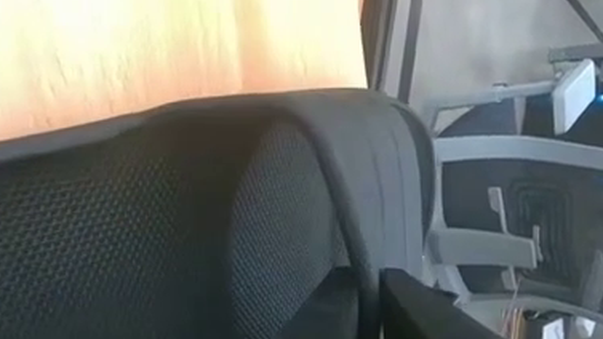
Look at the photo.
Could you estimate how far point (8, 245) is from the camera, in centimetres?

It's roughly 11 cm from the lens.

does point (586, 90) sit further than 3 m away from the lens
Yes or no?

no

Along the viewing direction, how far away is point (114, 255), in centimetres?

The depth is 13 cm.

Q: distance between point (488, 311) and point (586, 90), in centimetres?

I get 61 cm.

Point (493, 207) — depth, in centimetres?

I'd say 123 cm.

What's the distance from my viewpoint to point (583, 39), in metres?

I'd estimate 3.18 m.

